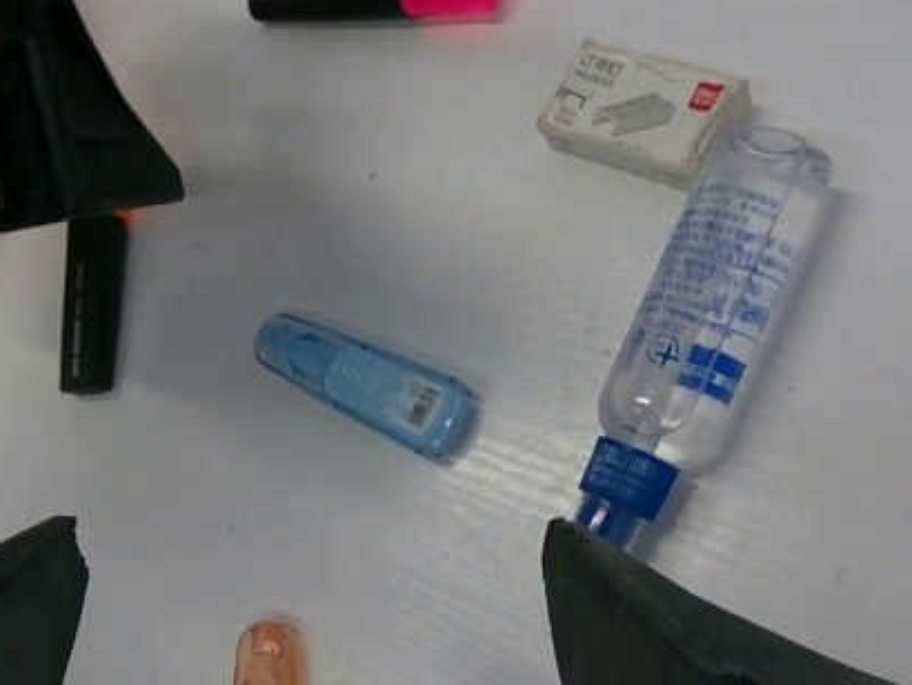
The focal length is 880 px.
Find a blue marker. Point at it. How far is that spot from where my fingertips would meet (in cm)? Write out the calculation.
Where the fingertips would meet: at (309, 541), depth ≈ 14.9 cm
Blue marker: at (365, 385), depth ≈ 28.3 cm
Forward = object depth - fingertip depth = 28.3 - 14.9 = 13.4 cm
Right of the fingertips ≈ 1.3 cm
Down from the fingertips ≈ -3.3 cm
Straight-line distance = √(forward² + right² + down²) = √(13.4² + 1.3² + (-3.3)²) = 13.9 cm
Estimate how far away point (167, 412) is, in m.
0.337
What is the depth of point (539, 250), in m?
0.278
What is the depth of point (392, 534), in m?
0.283
